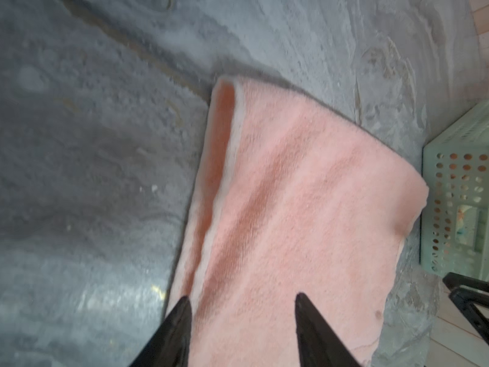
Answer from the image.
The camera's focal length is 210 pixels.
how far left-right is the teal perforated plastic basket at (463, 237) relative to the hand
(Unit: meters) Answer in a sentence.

To line the gripper up with the teal perforated plastic basket at (463, 237), it needs to move 0.358 m to the right.

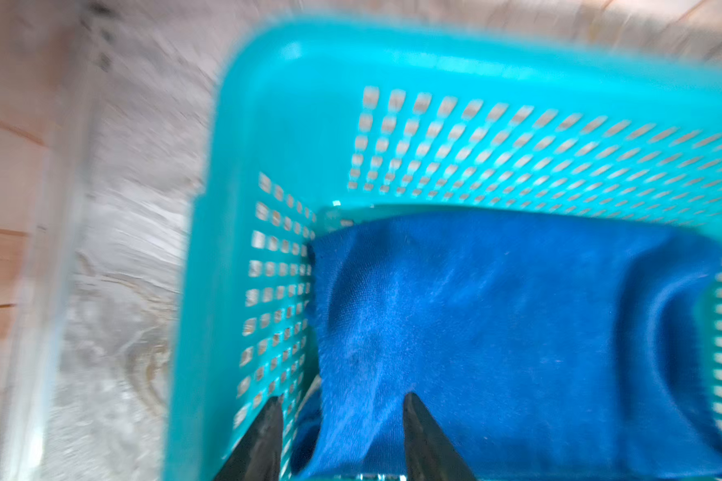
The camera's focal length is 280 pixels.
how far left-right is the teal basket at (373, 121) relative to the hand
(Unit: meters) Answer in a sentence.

To line the gripper up with the teal basket at (373, 121), it needs to move 0.013 m to the right.

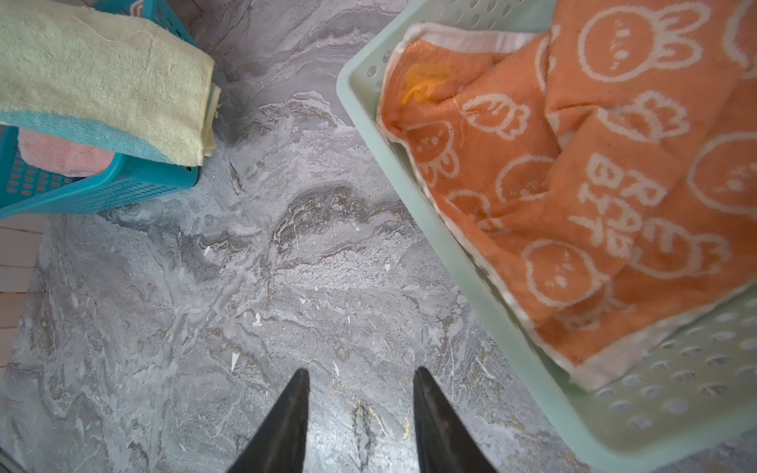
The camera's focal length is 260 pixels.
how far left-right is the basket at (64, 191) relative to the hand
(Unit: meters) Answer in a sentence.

To line the gripper up with the basket at (64, 191), it needs to move 0.318 m to the left.

